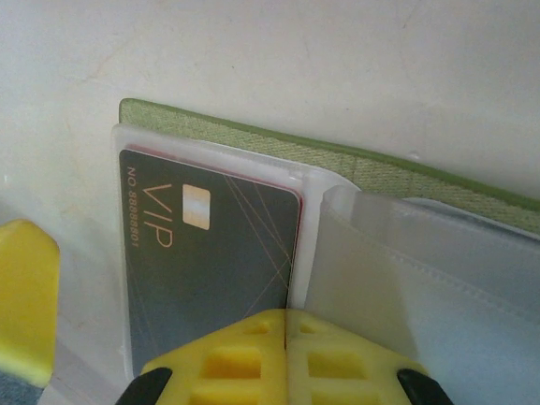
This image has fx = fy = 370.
Farther one, the point at (x=484, y=400) or the point at (x=152, y=402)?
=> point at (x=484, y=400)
What's the z-distance of the point at (x=150, y=228) from the camera in meters? Digits only.
=> 0.119
Could you check if the point at (x=242, y=7) is closer to the camera than 0.13 m? Write 1 for yes and 0 for no.
=> 1
